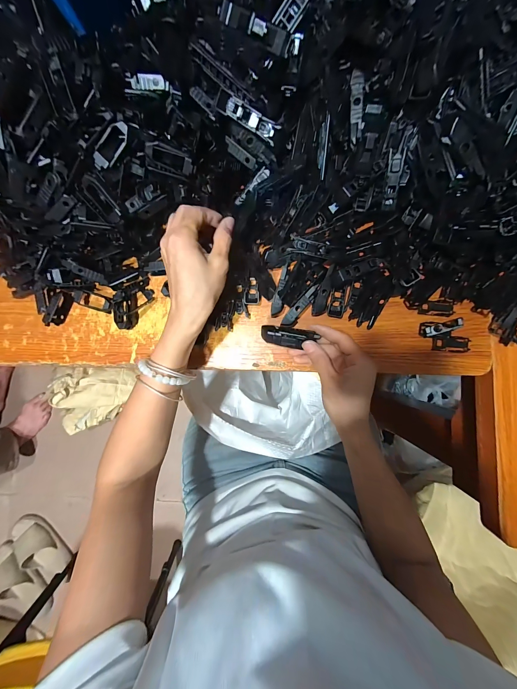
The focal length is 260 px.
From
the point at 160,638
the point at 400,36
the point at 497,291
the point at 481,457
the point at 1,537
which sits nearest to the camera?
the point at 160,638

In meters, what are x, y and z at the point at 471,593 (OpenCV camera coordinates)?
(0.519, 0.607, 0.629)

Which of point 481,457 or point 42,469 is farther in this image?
point 42,469

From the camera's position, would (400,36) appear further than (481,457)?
No

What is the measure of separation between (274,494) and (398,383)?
68.1 cm

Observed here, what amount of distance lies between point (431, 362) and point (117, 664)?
0.392 metres

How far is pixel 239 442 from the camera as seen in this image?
406 millimetres

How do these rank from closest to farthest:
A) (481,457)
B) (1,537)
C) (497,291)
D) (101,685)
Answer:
(101,685), (497,291), (481,457), (1,537)

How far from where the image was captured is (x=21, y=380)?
0.962 metres

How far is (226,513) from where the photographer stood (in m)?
0.341

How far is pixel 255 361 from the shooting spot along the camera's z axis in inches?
13.36

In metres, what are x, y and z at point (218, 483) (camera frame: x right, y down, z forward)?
(-0.062, 0.215, 0.399)

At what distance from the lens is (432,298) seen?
1.070 feet

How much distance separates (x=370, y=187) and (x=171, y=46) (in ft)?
0.801

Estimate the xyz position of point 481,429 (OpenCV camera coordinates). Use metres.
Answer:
(0.286, 0.109, 0.331)

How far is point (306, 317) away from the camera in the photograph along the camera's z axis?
337 millimetres

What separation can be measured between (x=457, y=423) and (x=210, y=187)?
0.487m

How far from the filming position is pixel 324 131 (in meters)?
0.278

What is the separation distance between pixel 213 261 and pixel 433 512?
0.791m

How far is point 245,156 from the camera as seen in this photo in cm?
29.2

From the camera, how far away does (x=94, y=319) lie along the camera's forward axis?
356 millimetres

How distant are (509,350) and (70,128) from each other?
0.536 metres

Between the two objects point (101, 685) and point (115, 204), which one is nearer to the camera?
point (101, 685)
